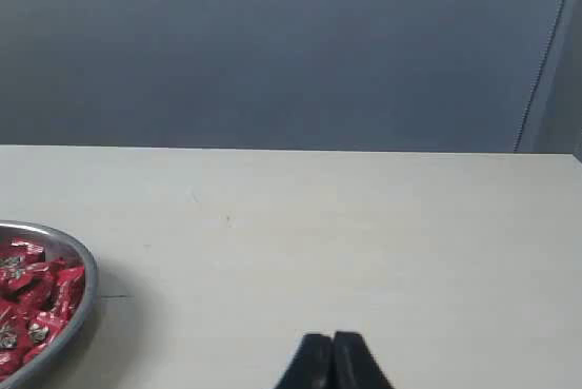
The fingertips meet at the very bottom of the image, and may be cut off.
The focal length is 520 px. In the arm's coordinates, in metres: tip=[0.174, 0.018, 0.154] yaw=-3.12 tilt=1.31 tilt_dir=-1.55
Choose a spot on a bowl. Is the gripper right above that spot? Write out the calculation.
Bowl: at (59, 245)
Going straight down, the gripper lands: below the image
Error right in the image ≈ -0.218 m
Error up in the image ≈ 0.257 m
Image right, in the arm's axes = (cos(yaw), sin(yaw)) = (cos(-3.12), sin(-3.12)) = (-1.000, -0.022)
Image up, in the arm's axes = (-sin(yaw), cos(yaw)) = (0.022, -1.000)
Move = error right × image right + error up × image up = -0.218 × (-1.000, -0.022) + 0.257 × (0.022, -1.000) = (0.224, -0.252) m
New position = tip + move = (0.174, 0.018) + (0.224, -0.252) = (0.398, -0.234) m
Distance to move = √(0.224² + (-0.252)²) = 0.337 m
Lined up (within 0.02 m)? 0.337 ≥ 0.02, so no
